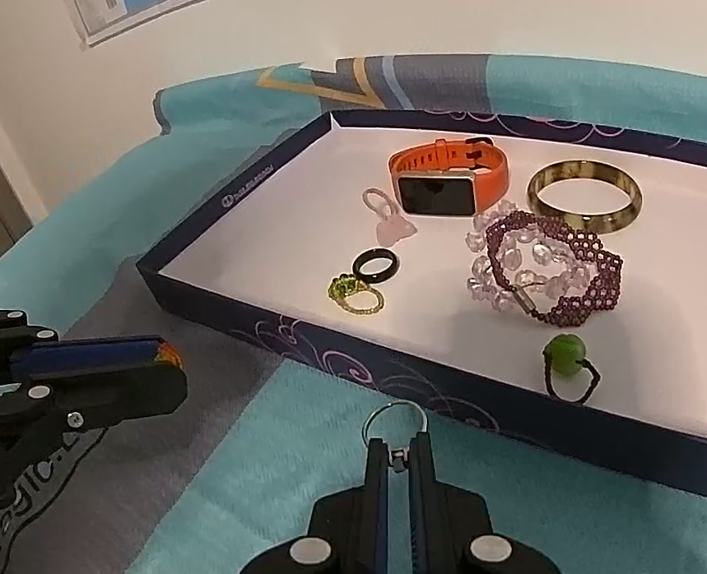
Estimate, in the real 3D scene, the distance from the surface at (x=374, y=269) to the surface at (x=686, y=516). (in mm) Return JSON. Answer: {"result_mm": 176}
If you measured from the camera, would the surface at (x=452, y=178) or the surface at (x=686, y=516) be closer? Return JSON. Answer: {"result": "surface at (x=686, y=516)"}
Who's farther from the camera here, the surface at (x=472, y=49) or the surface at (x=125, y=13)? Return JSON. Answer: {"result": "surface at (x=125, y=13)"}
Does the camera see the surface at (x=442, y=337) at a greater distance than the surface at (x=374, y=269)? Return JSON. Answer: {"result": false}
